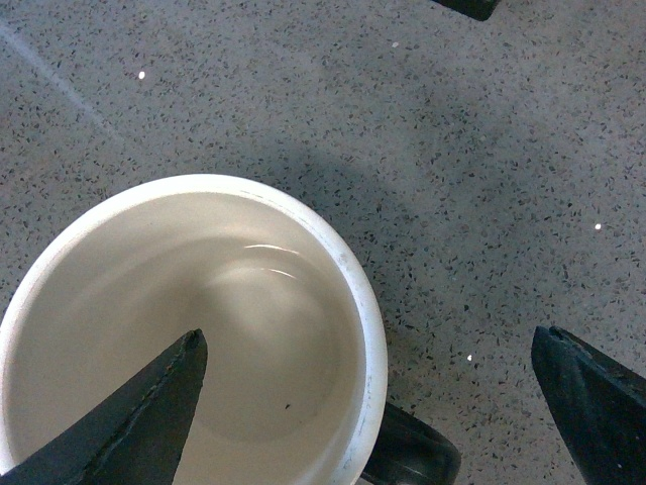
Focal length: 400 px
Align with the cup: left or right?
left

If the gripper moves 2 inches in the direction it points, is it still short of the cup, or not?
no

